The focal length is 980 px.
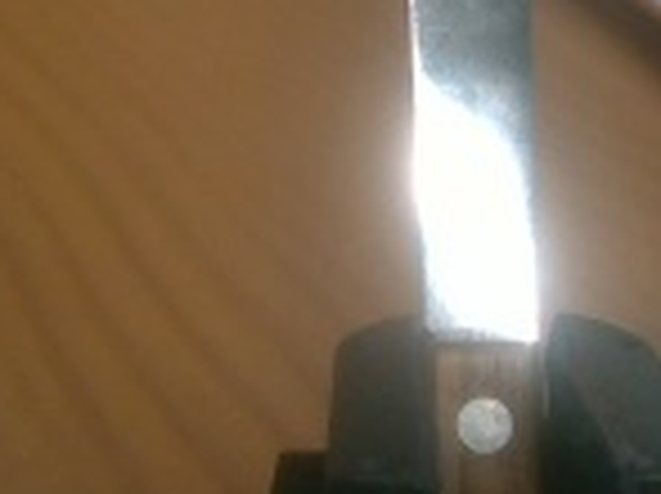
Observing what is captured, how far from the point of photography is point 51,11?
19.7 cm

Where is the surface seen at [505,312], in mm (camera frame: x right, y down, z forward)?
(17, 6, 92)

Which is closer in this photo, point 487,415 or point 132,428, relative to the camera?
point 487,415

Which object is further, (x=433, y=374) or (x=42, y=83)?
(x=42, y=83)

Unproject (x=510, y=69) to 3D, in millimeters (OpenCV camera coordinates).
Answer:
(18, -17, 95)

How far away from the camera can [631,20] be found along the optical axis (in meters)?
0.176

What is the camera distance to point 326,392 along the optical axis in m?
0.162

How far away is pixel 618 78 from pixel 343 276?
0.061 metres

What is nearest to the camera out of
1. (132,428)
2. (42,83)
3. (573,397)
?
(573,397)

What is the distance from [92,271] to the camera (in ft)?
0.577

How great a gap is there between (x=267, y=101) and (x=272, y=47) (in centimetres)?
1.1

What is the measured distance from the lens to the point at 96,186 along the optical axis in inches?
7.16

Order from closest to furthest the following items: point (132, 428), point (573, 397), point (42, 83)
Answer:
point (573, 397) → point (132, 428) → point (42, 83)

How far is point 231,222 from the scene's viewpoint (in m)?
0.176

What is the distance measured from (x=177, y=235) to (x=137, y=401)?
0.100 feet

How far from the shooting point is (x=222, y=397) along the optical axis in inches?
6.47

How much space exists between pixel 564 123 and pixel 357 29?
43mm

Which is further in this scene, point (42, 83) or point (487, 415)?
point (42, 83)

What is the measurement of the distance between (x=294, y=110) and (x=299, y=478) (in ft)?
0.354

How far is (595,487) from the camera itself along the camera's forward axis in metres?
0.077

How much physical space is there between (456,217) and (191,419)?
0.278 feet

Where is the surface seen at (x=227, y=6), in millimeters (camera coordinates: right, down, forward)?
(-19, -45, 192)

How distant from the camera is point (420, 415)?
3.30 inches
